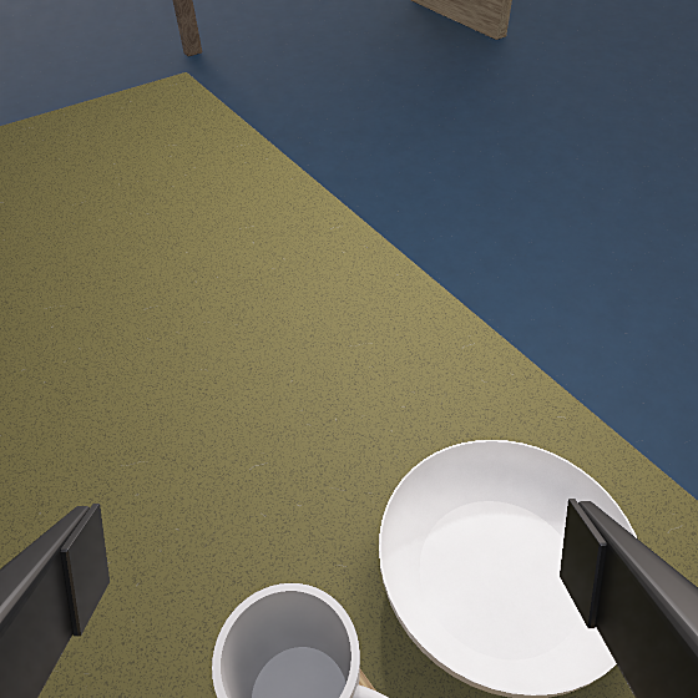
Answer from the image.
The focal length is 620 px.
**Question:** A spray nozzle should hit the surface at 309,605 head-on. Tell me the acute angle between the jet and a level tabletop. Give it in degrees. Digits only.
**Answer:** 0

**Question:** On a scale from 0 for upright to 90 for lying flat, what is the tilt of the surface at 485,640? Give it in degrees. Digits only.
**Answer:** 90

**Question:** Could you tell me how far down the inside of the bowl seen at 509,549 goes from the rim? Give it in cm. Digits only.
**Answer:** 3.7

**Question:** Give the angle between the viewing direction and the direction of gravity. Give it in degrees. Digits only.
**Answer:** 42

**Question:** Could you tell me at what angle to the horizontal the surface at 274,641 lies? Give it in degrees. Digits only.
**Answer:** 86

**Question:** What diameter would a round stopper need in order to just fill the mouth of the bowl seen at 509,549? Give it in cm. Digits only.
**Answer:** 15.8

